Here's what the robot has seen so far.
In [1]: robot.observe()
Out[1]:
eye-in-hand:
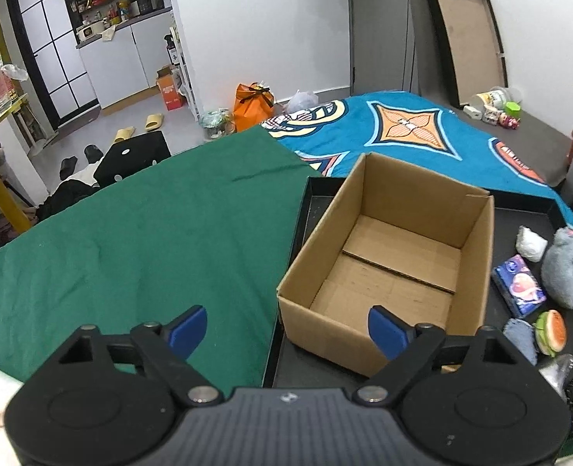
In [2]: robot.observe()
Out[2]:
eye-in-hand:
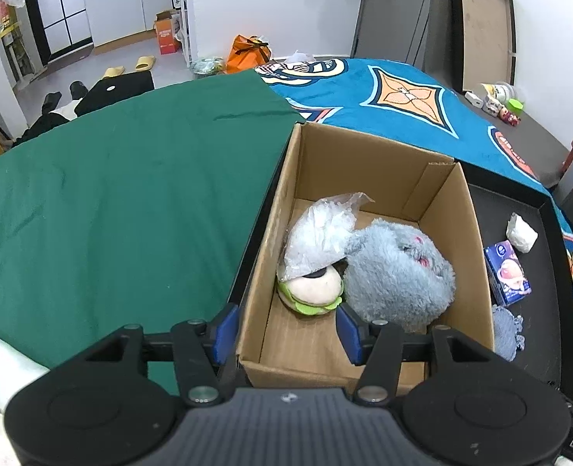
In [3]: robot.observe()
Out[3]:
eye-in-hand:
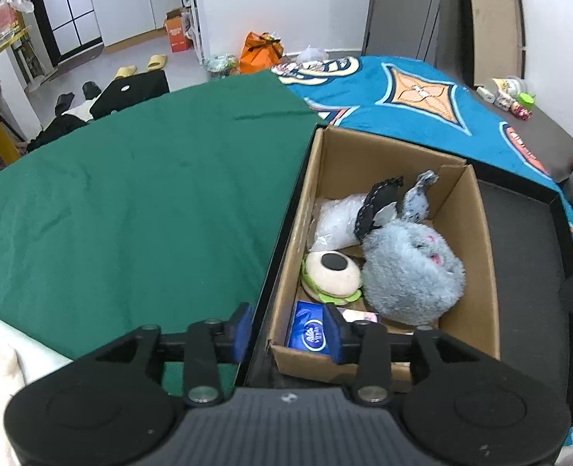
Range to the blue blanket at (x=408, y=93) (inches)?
roughly 18.8 inches

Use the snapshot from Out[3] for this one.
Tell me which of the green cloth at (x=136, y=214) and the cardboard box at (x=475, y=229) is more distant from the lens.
the green cloth

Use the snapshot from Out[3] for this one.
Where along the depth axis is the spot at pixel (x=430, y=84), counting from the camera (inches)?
roughly 19.7 inches

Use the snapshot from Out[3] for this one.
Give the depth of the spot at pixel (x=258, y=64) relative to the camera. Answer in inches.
roughly 45.3 inches

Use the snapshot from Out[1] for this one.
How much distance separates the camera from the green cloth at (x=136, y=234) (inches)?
roughly 16.3 inches

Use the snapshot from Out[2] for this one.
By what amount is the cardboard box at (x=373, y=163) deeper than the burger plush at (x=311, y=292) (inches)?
roughly 1.5 inches

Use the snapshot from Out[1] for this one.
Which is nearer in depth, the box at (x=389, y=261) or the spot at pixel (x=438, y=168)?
the box at (x=389, y=261)

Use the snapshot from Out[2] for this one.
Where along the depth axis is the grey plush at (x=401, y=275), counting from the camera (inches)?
roughly 7.2 inches

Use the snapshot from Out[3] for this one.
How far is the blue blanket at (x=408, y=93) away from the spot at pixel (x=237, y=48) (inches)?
roughly 44.1 inches

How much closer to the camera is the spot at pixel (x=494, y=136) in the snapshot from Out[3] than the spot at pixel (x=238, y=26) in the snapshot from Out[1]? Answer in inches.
28.4 inches

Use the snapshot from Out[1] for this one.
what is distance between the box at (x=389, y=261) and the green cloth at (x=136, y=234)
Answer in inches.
roughly 14.5 inches

